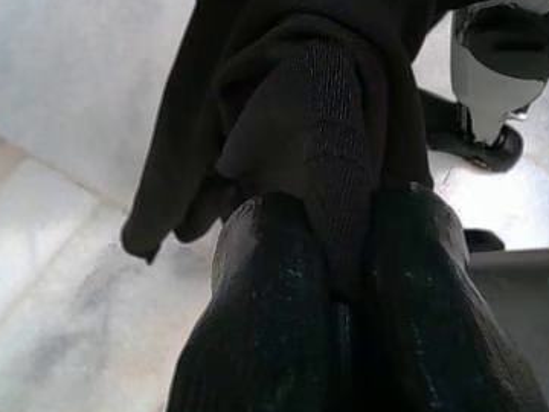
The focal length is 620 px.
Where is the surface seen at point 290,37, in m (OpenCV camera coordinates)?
(0.003, -0.032, 0.115)

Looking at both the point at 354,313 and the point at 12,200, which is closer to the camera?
the point at 354,313

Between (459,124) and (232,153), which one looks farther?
(459,124)

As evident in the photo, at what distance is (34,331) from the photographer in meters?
0.696

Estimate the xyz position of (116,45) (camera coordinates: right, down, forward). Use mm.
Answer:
(-202, -205, 771)

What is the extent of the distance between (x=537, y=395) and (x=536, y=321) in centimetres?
19.0

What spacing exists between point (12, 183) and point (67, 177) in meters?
0.064

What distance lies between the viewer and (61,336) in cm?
69.8

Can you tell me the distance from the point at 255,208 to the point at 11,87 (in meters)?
0.759

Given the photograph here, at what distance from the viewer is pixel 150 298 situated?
0.715m

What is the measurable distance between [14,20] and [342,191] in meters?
0.803

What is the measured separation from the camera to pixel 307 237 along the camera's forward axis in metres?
0.075

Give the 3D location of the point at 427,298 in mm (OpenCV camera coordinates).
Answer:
(16, 10, 64)

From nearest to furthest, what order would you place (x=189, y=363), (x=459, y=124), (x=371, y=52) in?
(x=189, y=363) < (x=371, y=52) < (x=459, y=124)

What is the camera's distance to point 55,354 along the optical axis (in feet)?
2.278

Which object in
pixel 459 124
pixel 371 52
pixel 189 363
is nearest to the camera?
pixel 189 363

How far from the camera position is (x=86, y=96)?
75.5cm

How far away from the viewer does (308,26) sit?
0.115 m

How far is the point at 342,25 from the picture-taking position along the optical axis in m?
0.118

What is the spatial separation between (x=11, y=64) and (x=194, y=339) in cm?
78.7

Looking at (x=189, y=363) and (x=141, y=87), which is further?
(x=141, y=87)

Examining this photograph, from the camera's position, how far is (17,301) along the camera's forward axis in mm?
701
